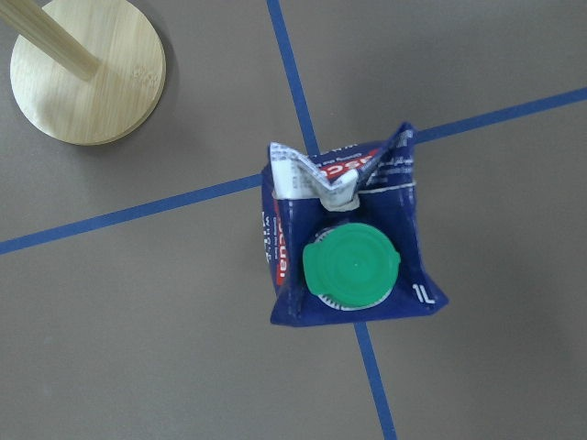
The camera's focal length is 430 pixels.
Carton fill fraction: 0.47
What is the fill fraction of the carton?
0.47
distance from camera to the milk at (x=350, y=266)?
Approximately 152 mm.
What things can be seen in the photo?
A dark blue carton with a round cap, a round wooden base with a post, and blue lines on a grey surface.
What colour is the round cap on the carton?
Green
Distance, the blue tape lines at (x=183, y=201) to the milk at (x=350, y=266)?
Approximately 232 mm.
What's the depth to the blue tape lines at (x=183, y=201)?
Approximately 353 mm.
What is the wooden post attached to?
A round wooden base
